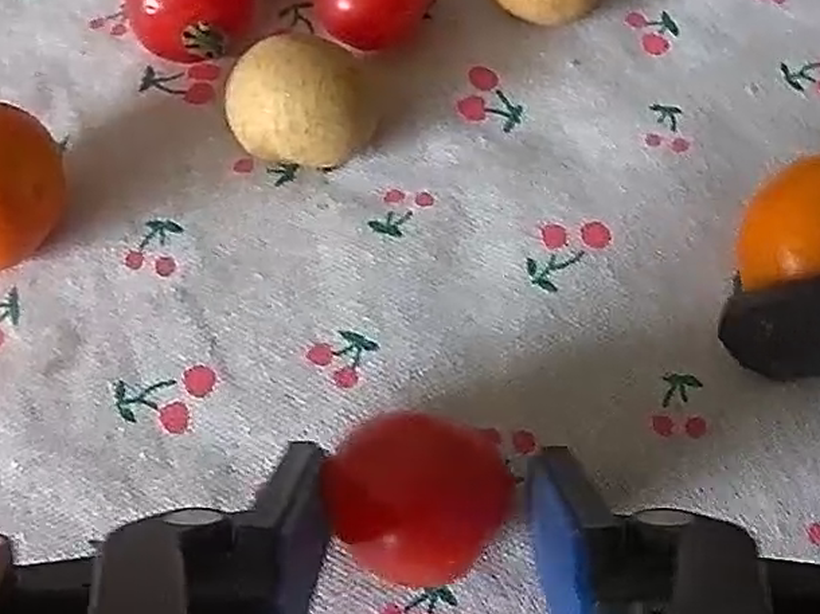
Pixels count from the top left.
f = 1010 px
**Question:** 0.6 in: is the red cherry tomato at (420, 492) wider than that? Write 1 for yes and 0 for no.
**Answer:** 1

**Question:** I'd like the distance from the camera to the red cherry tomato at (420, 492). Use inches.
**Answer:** 5.5

